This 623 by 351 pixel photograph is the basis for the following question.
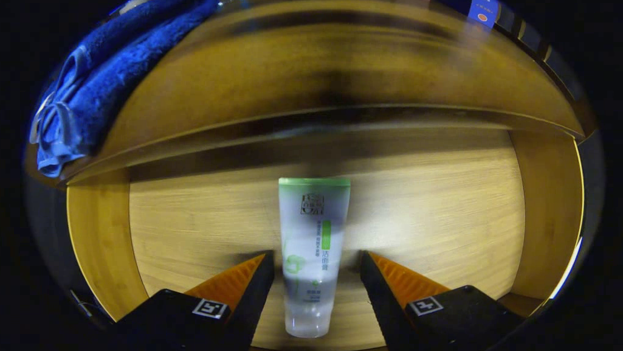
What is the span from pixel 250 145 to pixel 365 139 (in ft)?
0.326

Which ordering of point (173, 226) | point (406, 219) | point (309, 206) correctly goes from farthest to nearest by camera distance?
point (173, 226), point (406, 219), point (309, 206)

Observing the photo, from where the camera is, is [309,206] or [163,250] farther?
[163,250]

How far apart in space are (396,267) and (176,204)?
0.671 ft

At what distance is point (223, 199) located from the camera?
163 millimetres

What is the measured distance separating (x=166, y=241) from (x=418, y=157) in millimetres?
267

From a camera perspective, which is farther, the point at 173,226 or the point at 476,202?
the point at 173,226

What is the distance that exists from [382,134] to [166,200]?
0.740ft

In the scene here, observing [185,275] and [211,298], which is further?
[185,275]

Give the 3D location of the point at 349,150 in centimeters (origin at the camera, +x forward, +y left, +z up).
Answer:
(15.8, -3.0, 2.3)

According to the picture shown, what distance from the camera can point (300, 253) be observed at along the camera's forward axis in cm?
11.8

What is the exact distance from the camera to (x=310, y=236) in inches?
4.62

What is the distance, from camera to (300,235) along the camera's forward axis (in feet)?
0.387

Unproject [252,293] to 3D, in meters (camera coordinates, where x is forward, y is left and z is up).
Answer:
(0.088, 0.033, -0.074)

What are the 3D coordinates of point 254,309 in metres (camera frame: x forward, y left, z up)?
(0.083, 0.033, -0.085)

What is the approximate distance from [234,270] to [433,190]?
0.538 ft

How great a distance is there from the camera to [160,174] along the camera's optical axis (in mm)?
177

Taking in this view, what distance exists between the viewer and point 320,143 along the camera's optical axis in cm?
16.2

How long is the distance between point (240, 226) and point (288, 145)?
88mm

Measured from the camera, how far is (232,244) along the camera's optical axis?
0.155 meters

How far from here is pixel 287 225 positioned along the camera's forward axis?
0.120 m

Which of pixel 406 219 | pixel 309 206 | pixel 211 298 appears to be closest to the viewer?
pixel 211 298

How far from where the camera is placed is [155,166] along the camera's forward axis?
0.591 ft
